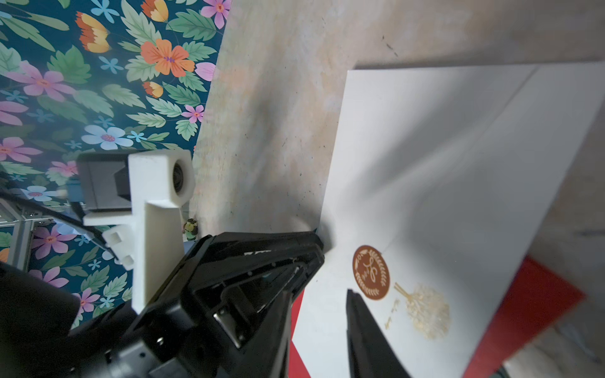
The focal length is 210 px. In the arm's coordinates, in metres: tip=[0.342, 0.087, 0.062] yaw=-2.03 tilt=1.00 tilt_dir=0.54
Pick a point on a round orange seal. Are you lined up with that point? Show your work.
Round orange seal: at (370, 271)
Going straight down, the gripper lands at: (382, 275)
Offset right in the picture ~ -0.009 m
Offset up in the picture ~ 0.000 m
Picture right, in the arm's axes = (cos(yaw), sin(yaw)) = (cos(-2.03), sin(-2.03)) = (-0.443, -0.896)
Picture up, in the arm's axes = (-sin(yaw), cos(yaw)) = (0.896, -0.443)
Move = offset right * picture right + offset up * picture up = -0.009 * (-0.443, -0.896) + 0.000 * (0.896, -0.443) = (0.004, 0.008) m
Target = tip + move = (0.342, 0.087) + (0.004, 0.008) = (0.346, 0.095) m
Length of the move = sqrt(0.004**2 + 0.008**2) = 0.009 m
Lined up (within 0.02 m)? 0.009 < 0.02, so yes
